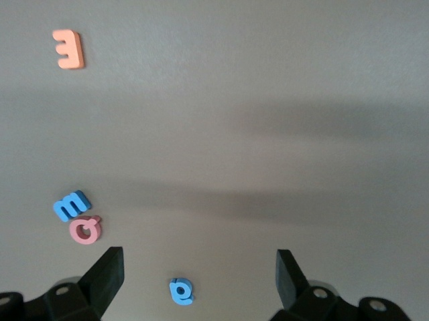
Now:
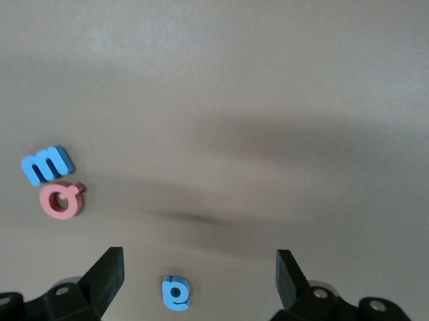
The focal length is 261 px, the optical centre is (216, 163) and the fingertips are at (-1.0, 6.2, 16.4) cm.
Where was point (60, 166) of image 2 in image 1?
[81, 205]
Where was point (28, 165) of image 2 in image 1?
[58, 207]
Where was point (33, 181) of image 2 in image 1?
[63, 219]
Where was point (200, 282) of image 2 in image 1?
[200, 281]
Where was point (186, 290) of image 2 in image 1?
[188, 288]
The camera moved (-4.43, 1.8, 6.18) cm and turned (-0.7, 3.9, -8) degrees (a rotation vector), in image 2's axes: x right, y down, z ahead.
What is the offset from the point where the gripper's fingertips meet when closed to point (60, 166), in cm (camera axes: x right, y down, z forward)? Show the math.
In image 1: (81, 205)
Lens distortion: small, but the shift is too small to rely on once the turn is undone
Estimated depth ≈ 20.4 cm
Right of the camera = (x - centre x) · depth / focal length = (60 - 216) · 20.4 / 261 = -12.2 cm
Down from the camera = (y - centre y) · depth / focal length = (166 - 163) · 20.4 / 261 = 0.2 cm
Offset = (right, down, depth) - fingertips = (-12.2, 0.2, 20.4) - (-1.0, 6.2, 16.4) = (-11.2, -6.0, 4.0) cm
Between the fingers? no
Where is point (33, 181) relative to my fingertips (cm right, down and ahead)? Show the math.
In image 1: (63, 219)
Lens distortion: small
With the camera's turn undone = (63, 219) rotated by (0.7, -3.9, 8) degrees = (32, 194)
Disparity in y = 194 - 181 = 13 px
Pixels from centre = 194 - 163 = 31 px
Depth = (focal length · move down - pixels from centre · move ahead) / disparity = (261 · 1.8 - 31 · 6.18) / 13 = (469.8 - 191.58) / 13 = 278.22 / 13 = 21.4 cm
Right of the camera ≈ -15.2 cm
Down from the camera ≈ 1.5 cm
Offset = (right, down, depth) - fingertips = (-15.2, 1.5, 21.4) - (-1.0, 6.2, 16.4) = (-14.2, -4.7, 5.0) cm
Between the fingers? no
